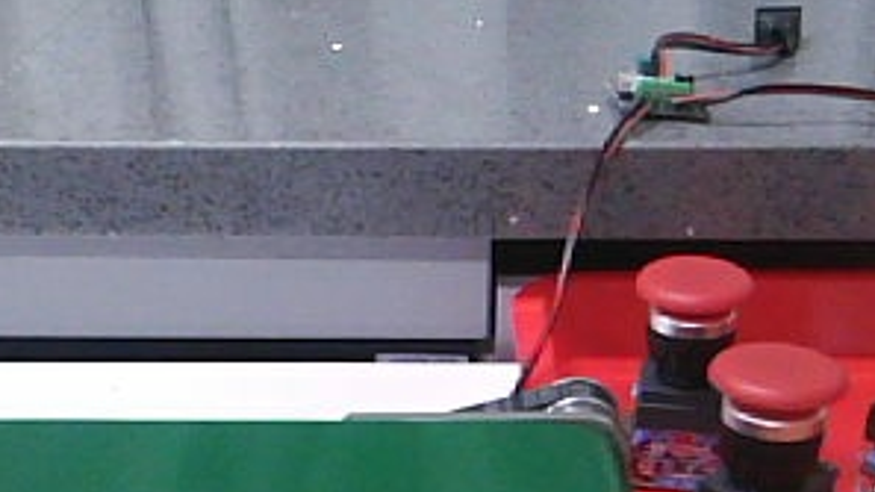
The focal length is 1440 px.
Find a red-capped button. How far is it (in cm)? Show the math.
Location: (690, 284)
Edges: (637, 288), (752, 288)
Span in pixels = 752 − 637 = 115 px
Real span ≈ 3.6 cm
Depth = focal length × real span / span in pixels = 1440 × 3.6 / 115 = 45.1 cm
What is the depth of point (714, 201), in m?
0.55
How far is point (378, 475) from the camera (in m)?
0.38
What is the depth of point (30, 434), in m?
0.40
